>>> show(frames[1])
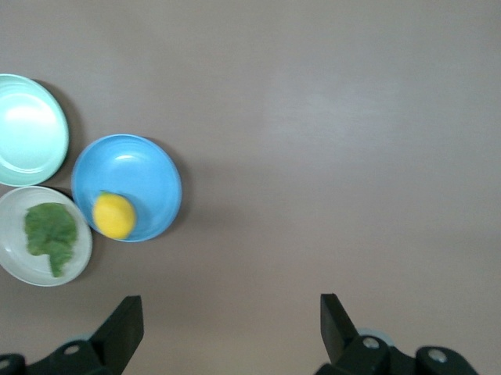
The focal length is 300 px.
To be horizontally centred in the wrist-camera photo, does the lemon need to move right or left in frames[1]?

right

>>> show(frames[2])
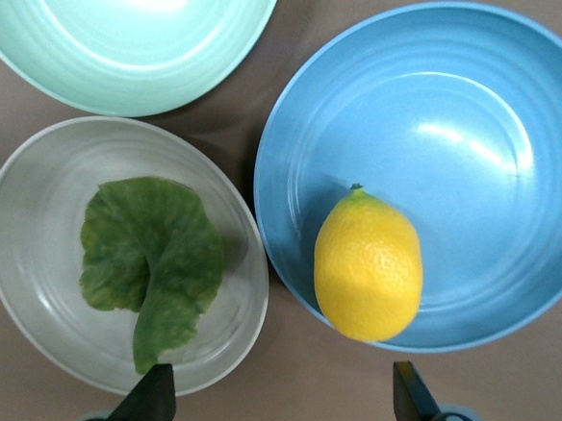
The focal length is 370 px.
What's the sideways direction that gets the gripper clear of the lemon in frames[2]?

left

